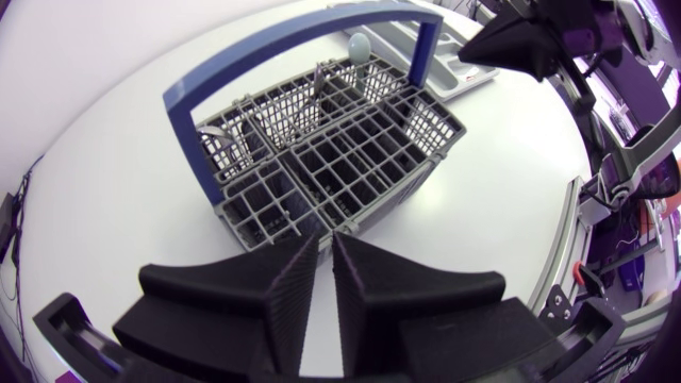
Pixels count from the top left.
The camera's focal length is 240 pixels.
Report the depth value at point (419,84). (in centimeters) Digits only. 22.4
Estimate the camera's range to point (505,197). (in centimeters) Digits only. 30.7
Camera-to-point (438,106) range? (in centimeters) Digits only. 21.7
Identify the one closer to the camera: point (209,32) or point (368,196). point (368,196)
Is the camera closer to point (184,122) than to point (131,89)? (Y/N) Y.
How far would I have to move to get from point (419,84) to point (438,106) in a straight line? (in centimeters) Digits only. 3.1
